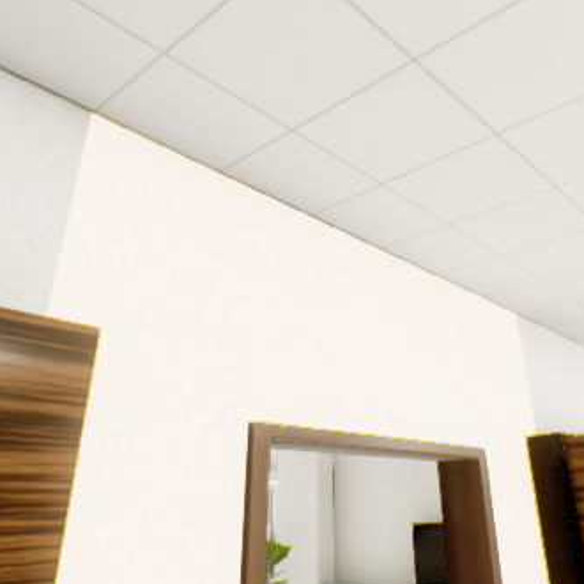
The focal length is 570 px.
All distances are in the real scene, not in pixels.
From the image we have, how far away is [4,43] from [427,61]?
1.17 meters

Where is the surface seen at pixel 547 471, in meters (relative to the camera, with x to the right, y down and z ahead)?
(1.45, 0.99, 3.27)

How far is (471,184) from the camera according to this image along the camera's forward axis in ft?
7.17

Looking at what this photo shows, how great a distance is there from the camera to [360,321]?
2.55 metres

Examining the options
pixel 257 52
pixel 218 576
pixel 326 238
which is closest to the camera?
pixel 257 52

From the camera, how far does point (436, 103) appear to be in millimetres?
1709

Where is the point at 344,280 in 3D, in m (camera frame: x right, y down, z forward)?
(0.24, -0.07, 2.54)

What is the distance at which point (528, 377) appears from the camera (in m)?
3.66

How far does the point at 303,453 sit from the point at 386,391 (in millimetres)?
8105

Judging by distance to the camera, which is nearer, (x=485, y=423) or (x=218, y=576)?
(x=218, y=576)

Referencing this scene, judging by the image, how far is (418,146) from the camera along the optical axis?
76.2 inches

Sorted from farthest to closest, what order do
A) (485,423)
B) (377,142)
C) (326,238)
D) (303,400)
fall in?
(485,423)
(326,238)
(303,400)
(377,142)

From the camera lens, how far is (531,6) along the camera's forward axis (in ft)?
4.34

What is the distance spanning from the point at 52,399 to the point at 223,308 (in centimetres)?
93

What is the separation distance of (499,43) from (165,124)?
1.09 meters

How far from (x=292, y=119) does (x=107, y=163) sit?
61 centimetres

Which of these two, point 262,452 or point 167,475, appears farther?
point 262,452

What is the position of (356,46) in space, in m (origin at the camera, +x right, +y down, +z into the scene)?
(0.18, -0.69, 1.49)

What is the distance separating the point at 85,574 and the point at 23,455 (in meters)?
0.61

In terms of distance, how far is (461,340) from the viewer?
316 centimetres

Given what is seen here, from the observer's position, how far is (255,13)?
139cm

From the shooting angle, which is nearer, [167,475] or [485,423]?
[167,475]

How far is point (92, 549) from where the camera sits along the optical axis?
157 centimetres
